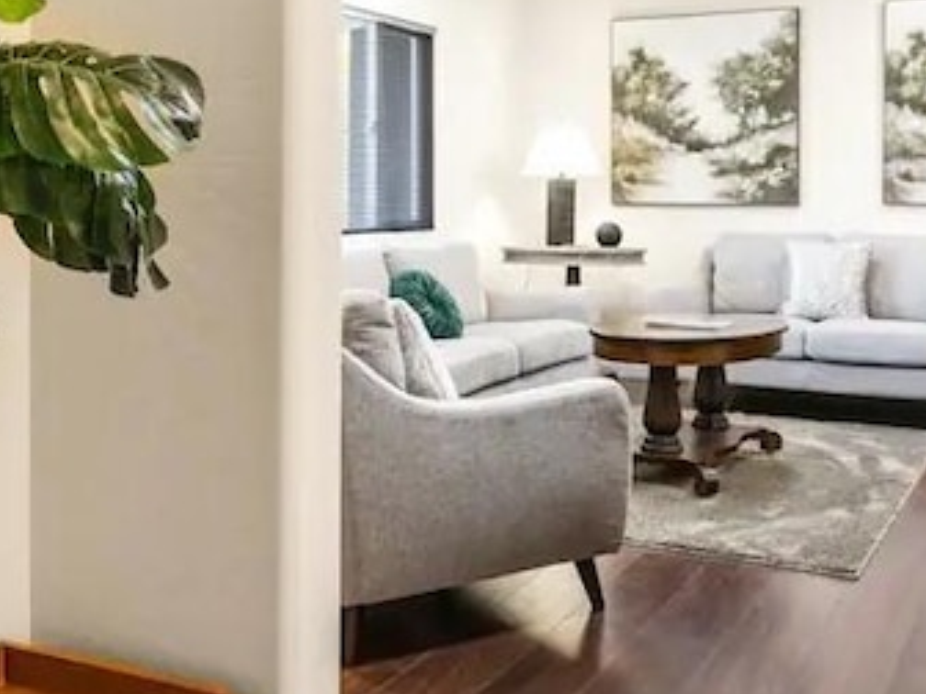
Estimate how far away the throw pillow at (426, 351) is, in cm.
325.7
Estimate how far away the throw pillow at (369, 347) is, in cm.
306.6
